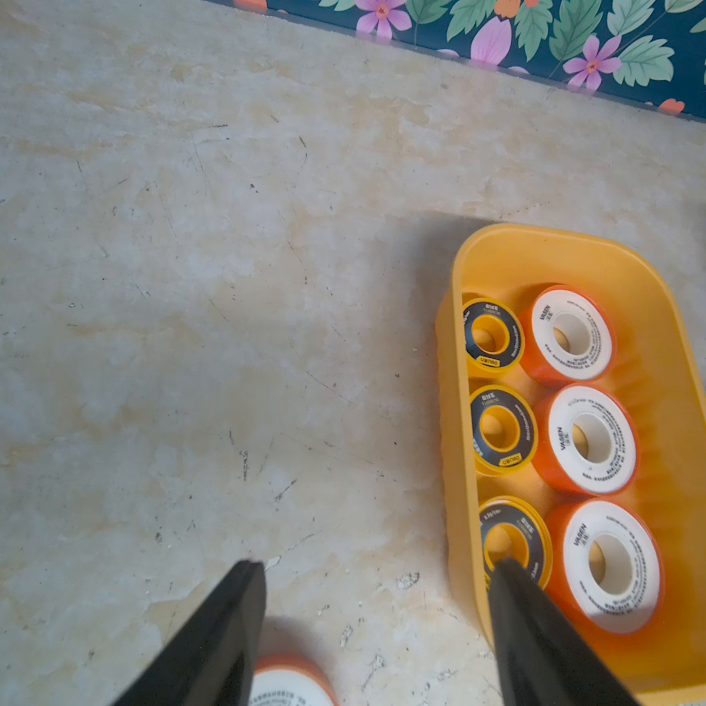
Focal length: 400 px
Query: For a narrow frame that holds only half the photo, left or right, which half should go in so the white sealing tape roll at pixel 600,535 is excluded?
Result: left
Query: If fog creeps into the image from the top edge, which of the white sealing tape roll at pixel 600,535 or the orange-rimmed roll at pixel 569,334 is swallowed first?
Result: the orange-rimmed roll
